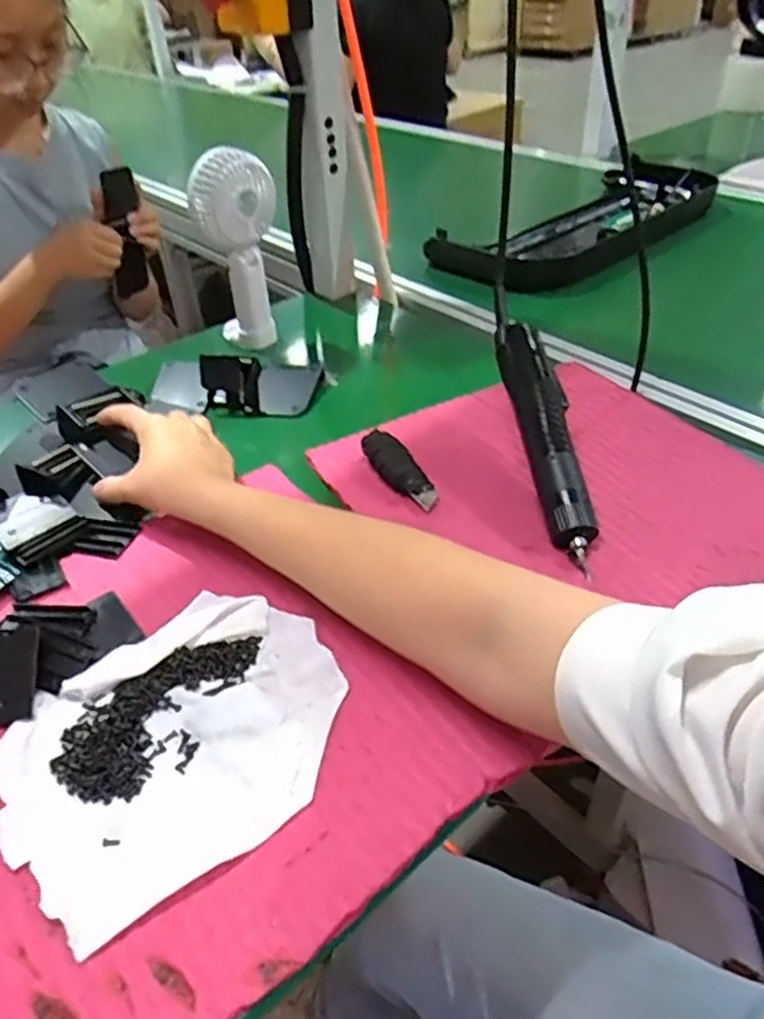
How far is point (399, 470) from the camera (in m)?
0.55
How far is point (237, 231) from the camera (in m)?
0.70
